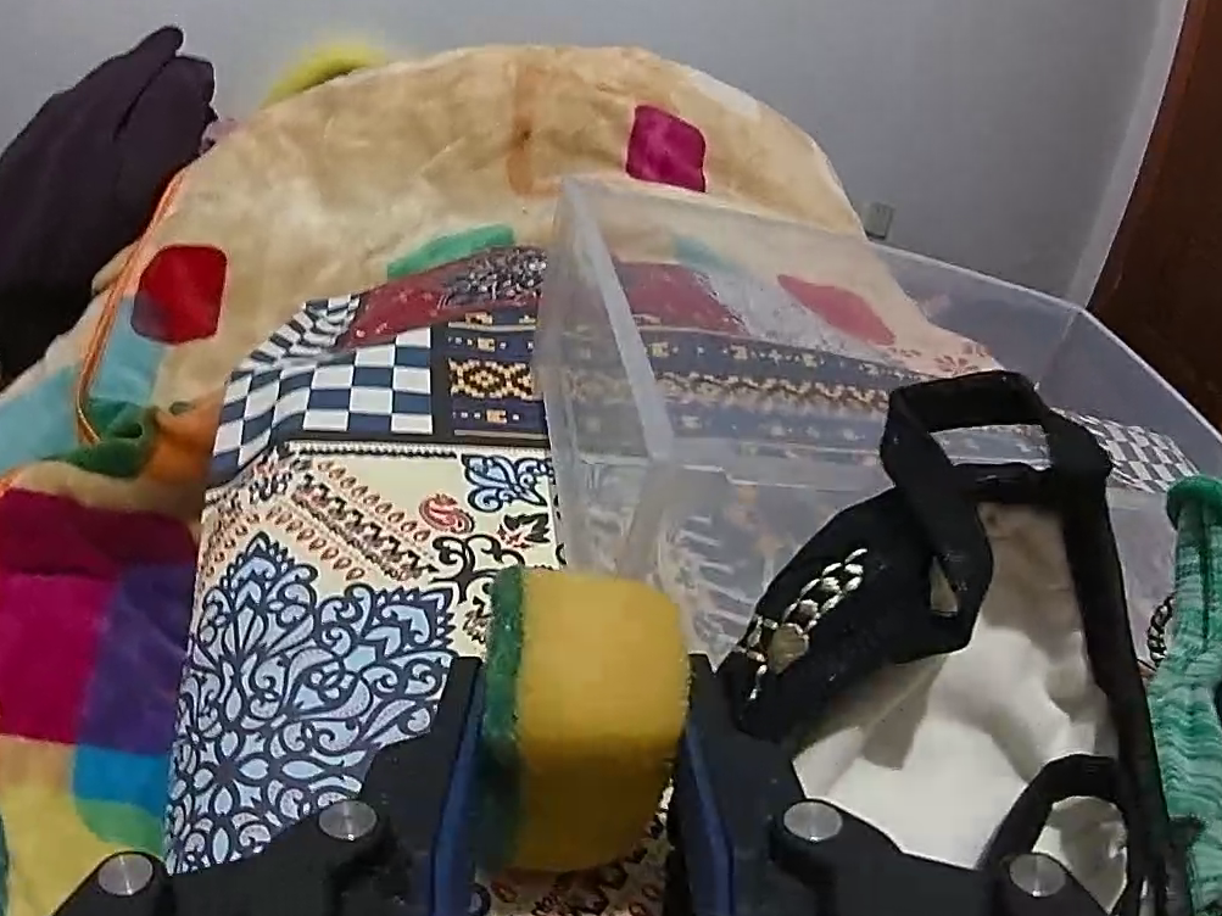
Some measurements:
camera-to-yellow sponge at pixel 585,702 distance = 99 mm
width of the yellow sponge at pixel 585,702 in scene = 27 mm
